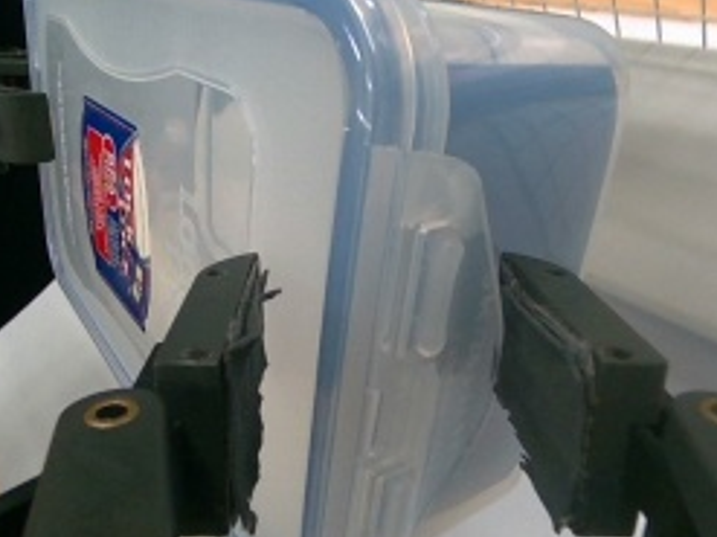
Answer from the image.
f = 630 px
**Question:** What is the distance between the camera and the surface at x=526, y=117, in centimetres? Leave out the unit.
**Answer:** 10.1

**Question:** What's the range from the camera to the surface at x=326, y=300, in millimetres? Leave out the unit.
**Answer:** 93

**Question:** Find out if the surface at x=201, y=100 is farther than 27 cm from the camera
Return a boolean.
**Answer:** false

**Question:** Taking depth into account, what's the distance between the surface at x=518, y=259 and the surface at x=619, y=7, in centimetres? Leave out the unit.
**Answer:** 35.8

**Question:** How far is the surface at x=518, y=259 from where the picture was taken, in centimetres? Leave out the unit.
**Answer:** 9.8

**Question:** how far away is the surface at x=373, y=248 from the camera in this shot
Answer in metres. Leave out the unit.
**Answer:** 0.087

